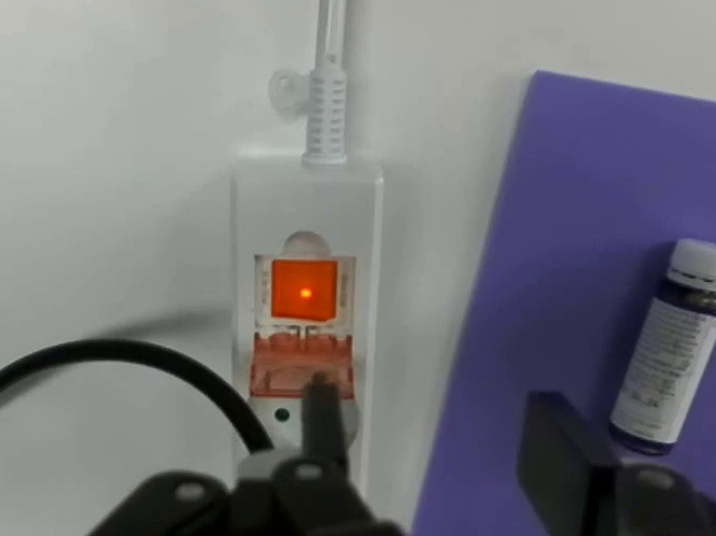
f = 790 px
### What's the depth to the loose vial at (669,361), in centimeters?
28.5 centimeters

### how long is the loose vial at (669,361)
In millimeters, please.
79 millimeters

